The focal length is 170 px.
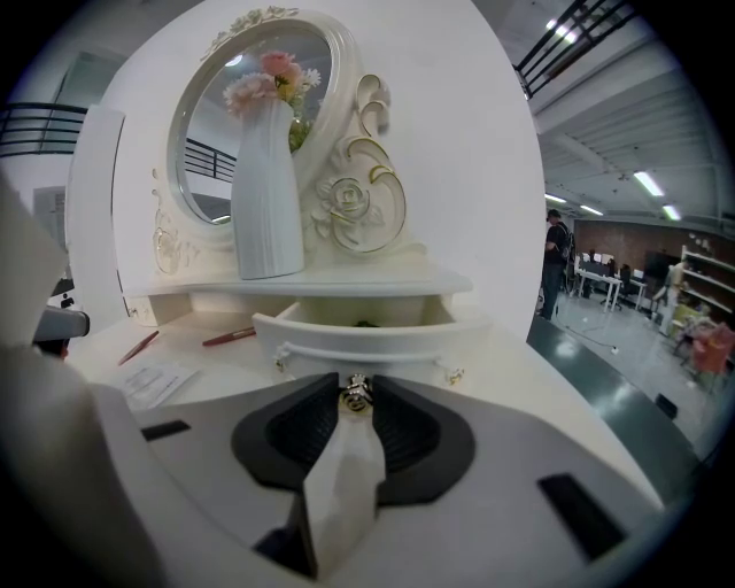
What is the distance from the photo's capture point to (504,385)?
0.126 m

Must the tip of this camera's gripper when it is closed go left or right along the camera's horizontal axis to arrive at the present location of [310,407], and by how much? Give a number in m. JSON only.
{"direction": "left", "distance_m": 0.018}

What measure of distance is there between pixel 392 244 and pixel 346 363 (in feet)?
0.639

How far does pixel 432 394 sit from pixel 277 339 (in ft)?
0.357

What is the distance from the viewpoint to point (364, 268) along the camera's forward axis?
9.04 inches

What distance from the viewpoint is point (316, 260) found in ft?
0.916

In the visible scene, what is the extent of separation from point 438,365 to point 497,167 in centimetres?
34.6

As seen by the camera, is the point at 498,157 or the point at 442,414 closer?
the point at 442,414

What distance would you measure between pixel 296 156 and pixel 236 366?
1.001ft

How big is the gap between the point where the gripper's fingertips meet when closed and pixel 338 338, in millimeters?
26

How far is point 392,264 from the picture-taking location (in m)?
0.252

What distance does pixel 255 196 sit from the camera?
0.161 meters

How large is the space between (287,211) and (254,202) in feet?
0.131

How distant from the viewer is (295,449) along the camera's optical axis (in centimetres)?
6.0

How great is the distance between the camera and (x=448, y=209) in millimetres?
242

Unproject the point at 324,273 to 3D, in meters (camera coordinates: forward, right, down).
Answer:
(0.197, -0.044, -0.023)

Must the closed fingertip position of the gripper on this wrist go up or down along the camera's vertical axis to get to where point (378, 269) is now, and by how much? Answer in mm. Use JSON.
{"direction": "up", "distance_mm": 83}

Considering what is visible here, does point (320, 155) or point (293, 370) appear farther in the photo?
point (320, 155)

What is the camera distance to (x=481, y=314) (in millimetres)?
282

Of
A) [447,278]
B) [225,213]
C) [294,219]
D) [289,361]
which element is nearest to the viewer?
[289,361]

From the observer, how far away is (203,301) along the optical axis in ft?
1.059

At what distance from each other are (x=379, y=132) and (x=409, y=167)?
7.9 centimetres

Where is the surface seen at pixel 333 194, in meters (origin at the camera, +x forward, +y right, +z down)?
(0.234, -0.042, -0.146)

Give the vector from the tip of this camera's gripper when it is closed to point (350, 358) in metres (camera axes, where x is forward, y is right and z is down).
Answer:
(0.000, 0.000, -0.011)

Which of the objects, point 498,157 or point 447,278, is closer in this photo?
point 447,278

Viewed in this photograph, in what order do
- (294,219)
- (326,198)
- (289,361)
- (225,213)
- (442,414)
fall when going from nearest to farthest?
(442,414), (289,361), (294,219), (326,198), (225,213)

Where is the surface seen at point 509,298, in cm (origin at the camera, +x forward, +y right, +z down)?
(28.0, 28.8, 0.9)
